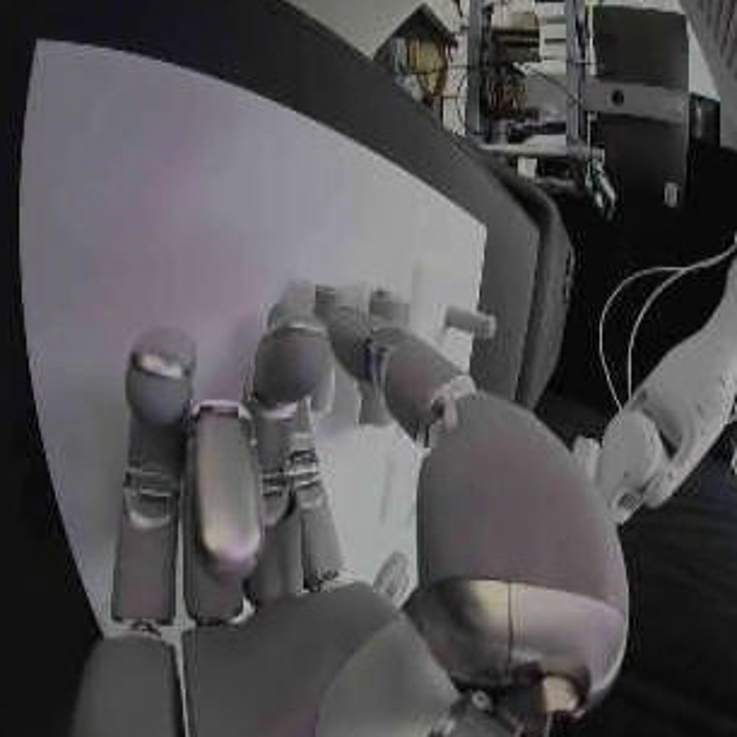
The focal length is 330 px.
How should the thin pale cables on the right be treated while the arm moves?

Keep clear; avoid snagging them.

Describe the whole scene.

A jointed grey robot hand is held over a pale, flat surface with a dark border, near a small light-coloured object with a short peg-like part. Part of a white robot arm is visible on the right, along with thin pale cables. Behind them is a cluttered area with racks, wires and dark equipment.

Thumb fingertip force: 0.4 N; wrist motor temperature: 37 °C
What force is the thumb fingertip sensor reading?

The thumb fingertip force is 0.4 N.

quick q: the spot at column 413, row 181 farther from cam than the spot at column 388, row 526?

No

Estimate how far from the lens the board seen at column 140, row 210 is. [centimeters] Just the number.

9.0

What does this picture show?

A grey robotic hand reaches over a pale, flat surface, with its fingers close to a small whitish object.

